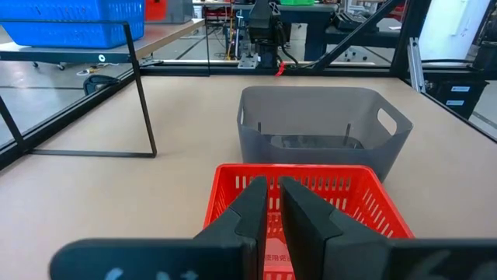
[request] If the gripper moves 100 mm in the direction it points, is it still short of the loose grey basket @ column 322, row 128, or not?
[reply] Yes.
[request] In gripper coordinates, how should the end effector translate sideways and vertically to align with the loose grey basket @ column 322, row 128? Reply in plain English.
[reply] To line the gripper up with the loose grey basket @ column 322, row 128 in its own frame, it should move 4.3 in right and 2.6 in down.
